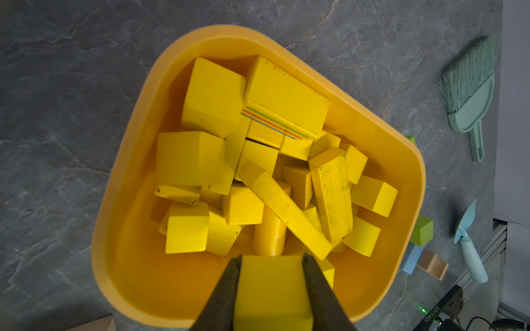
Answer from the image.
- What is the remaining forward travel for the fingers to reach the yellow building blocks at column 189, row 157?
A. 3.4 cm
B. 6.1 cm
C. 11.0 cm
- A
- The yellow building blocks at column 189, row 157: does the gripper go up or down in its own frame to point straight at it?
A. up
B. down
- A
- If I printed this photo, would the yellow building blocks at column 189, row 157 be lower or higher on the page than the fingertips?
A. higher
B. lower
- A
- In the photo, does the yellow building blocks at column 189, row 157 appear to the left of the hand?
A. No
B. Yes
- B
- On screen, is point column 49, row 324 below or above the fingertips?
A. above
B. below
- B
